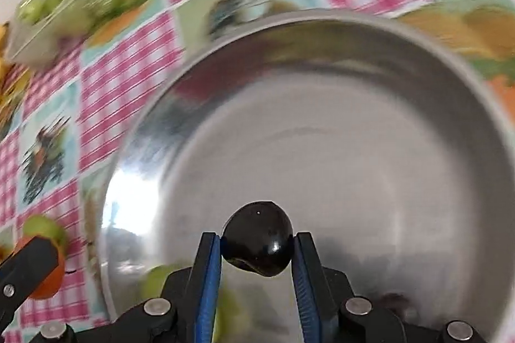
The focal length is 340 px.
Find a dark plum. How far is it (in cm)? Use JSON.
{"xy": [257, 246], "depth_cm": 11.4}
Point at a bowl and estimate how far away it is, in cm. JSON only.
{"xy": [365, 119], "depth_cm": 18.0}
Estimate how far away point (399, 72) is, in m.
0.166
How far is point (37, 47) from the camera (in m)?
0.332
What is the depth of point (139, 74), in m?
0.279
